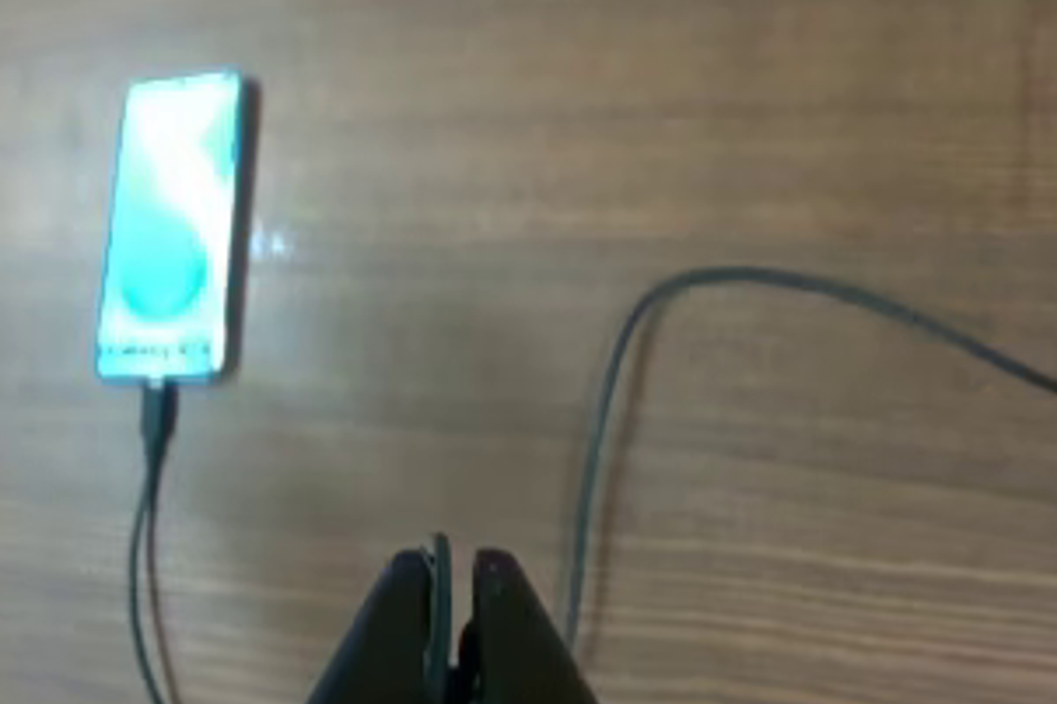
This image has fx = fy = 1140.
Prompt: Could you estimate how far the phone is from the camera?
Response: about 55.0 centimetres

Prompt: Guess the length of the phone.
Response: about 14.7 centimetres

